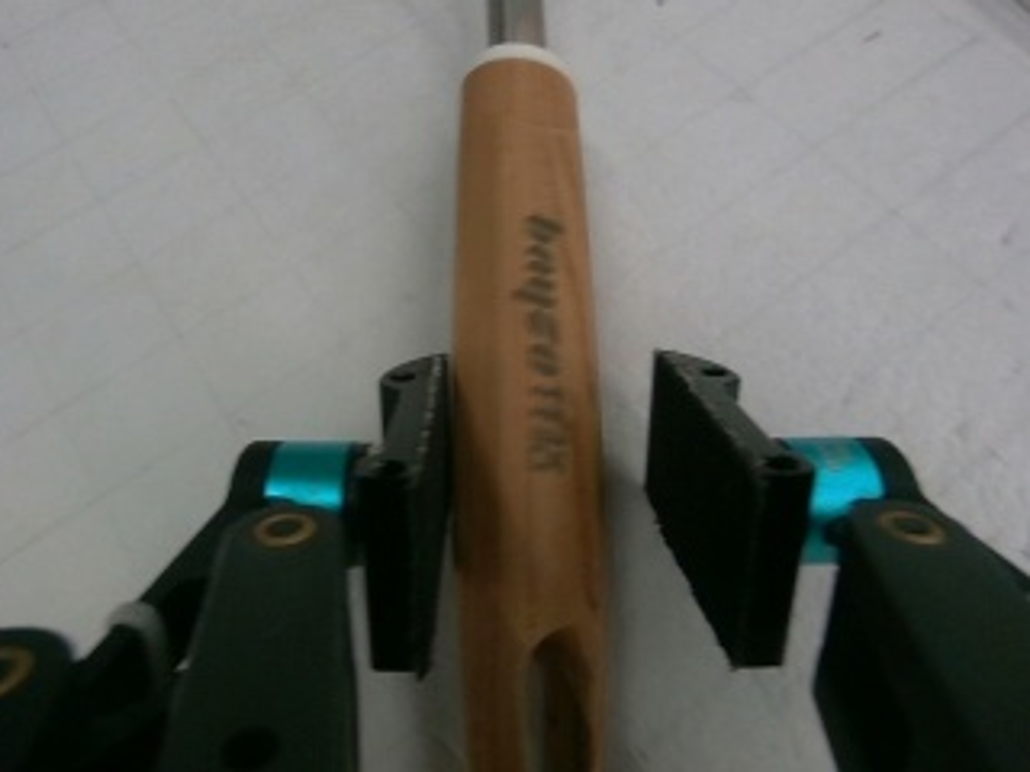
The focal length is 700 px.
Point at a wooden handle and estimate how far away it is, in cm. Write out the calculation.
Position in the image: (529, 451)
Endpoints: (459, 416), (597, 413)
Size in the image = √((597 - 459)² + (416 - 413)²) = 138 px
True size ≈ 1.8 cm
Depth = focal length · true size / size in the image = 700 · 1.8 / 138 = 9.1 cm
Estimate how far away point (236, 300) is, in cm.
12.6
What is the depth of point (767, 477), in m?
0.066
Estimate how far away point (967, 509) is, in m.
0.103
